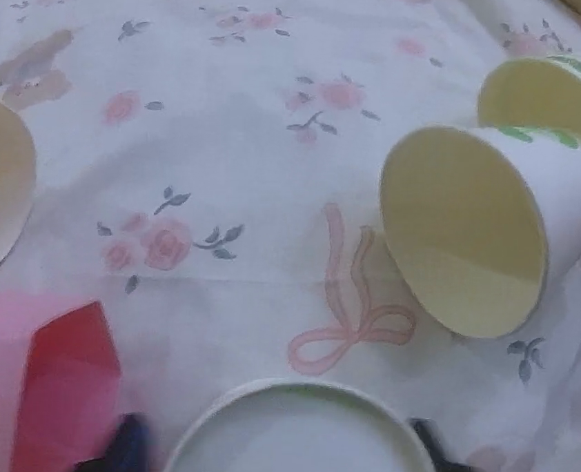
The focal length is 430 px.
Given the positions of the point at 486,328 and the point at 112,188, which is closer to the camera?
the point at 486,328

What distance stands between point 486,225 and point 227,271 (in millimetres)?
89

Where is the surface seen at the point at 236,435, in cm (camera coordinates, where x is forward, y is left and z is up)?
(6.9, 1.0, -3.5)

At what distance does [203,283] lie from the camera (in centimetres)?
14.9

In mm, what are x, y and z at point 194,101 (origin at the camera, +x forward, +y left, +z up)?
(186, 43, 63)

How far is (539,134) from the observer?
0.126 meters

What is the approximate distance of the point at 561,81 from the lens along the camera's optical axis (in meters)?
0.136

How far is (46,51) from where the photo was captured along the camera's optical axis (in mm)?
201

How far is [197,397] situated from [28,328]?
0.068m

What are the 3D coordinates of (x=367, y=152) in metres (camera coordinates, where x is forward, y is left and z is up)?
(0.180, -0.033, 0.037)

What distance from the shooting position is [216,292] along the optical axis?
0.486ft

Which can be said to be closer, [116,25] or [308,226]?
[308,226]

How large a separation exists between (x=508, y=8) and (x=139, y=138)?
25.1 cm

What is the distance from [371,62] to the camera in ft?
0.693

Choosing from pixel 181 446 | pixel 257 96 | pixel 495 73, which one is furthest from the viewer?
pixel 257 96

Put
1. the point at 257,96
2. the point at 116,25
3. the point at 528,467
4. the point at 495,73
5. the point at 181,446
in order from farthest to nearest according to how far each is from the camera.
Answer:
the point at 116,25, the point at 257,96, the point at 495,73, the point at 528,467, the point at 181,446

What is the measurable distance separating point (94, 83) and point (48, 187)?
63mm

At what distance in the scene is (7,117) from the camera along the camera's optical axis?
129mm

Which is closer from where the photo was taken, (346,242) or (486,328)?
(486,328)

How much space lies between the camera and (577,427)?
13.4 centimetres

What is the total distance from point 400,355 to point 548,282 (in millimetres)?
61

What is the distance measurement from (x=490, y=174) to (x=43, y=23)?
0.262 m

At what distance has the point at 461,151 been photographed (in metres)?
0.113
